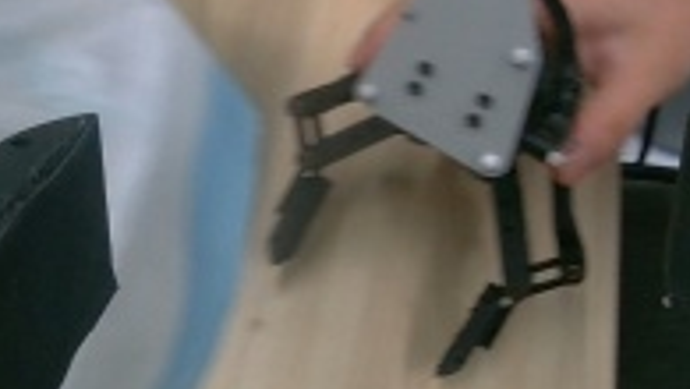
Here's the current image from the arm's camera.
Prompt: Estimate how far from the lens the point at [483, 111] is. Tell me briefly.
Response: The point at [483, 111] is at a depth of 239 mm.

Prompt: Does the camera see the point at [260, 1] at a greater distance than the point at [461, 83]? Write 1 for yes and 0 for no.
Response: 1

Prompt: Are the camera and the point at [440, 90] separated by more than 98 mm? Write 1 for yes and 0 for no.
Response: 1

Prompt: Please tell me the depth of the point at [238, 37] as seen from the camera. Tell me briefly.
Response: From the lens, the point at [238, 37] is about 410 mm away.

